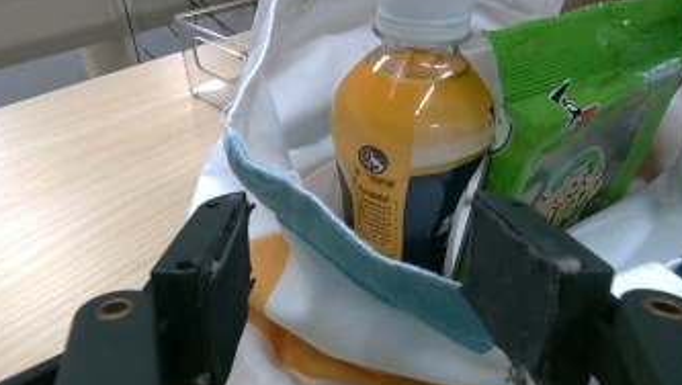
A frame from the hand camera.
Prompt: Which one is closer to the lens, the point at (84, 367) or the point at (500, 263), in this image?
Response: the point at (84, 367)

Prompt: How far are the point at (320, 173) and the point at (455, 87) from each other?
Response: about 0.119 metres

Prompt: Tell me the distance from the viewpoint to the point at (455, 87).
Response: about 0.149 metres

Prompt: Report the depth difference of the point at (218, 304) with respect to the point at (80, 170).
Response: about -0.265 metres

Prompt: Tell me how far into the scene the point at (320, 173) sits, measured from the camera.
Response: about 0.255 metres

